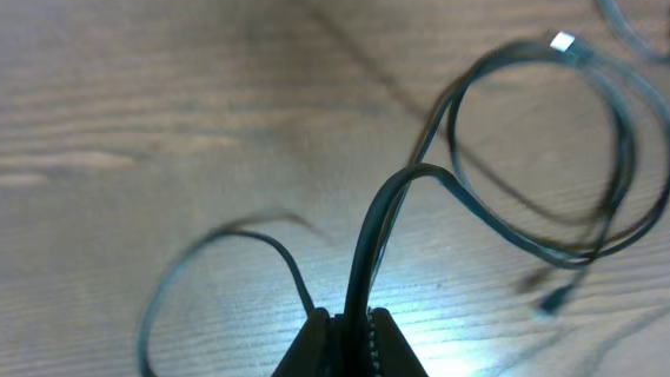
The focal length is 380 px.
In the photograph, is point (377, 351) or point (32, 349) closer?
point (377, 351)

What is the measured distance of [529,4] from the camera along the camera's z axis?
0.27m

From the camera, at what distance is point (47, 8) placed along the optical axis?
270mm

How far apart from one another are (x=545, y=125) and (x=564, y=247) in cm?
9.0

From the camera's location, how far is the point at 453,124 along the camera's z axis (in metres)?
0.27

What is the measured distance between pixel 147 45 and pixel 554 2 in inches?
11.47

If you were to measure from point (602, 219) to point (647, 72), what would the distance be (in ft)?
0.38

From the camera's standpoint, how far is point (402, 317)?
10.55 inches

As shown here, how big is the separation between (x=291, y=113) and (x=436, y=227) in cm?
13.0

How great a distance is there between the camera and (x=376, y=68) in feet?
0.89

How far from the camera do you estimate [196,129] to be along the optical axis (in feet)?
0.88

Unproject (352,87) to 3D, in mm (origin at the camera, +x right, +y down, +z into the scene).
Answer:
(13, -71, 270)

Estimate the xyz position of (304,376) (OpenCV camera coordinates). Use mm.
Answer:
(-5, 31, 63)

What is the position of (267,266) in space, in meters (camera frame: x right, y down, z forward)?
(-0.046, 0.055, 0.268)

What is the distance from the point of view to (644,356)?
0.27m

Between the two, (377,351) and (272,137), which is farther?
(272,137)

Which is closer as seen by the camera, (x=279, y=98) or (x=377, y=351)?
(x=377, y=351)

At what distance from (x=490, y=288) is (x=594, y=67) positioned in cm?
17.8

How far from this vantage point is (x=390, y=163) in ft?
0.88

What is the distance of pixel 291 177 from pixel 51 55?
0.18 metres

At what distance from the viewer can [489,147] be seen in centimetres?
27.0
